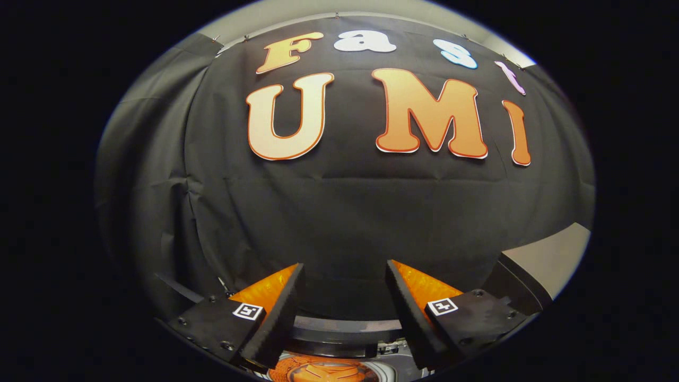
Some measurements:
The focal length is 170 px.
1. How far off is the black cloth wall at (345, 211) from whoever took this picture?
0.473 m
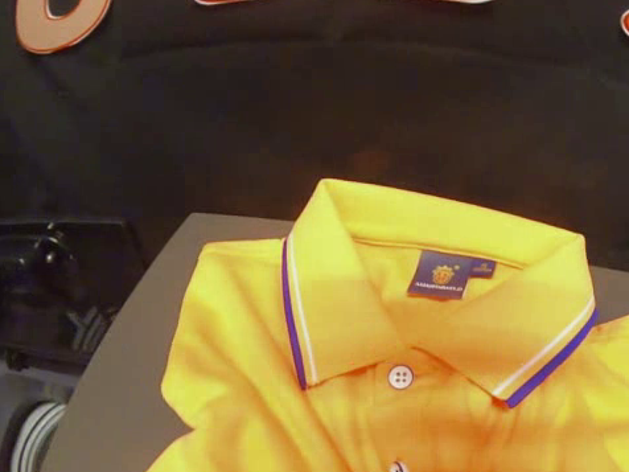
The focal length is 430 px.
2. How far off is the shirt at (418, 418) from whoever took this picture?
0.147 m
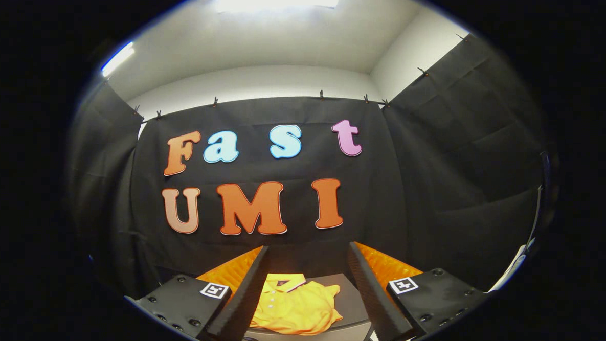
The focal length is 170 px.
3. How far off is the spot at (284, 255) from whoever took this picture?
0.788 m
